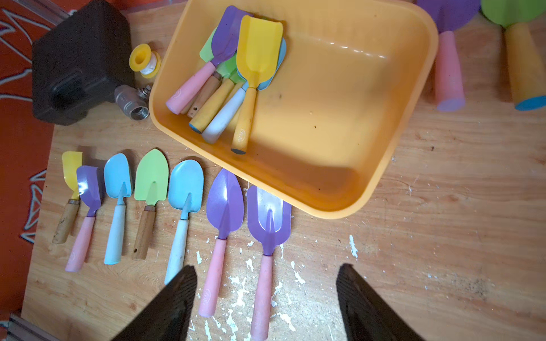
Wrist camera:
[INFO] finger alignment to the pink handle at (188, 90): 137 mm left, 50 mm up
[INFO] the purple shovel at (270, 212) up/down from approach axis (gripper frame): 106 mm down
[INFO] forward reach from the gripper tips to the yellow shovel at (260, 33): 299 mm
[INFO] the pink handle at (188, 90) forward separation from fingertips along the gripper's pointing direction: 282 mm
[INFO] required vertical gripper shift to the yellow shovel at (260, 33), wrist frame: 129 mm up
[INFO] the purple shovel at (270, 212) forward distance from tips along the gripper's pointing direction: 175 mm
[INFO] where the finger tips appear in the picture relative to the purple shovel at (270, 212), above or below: Below
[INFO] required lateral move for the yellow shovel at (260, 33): Left
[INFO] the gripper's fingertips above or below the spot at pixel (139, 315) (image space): Above
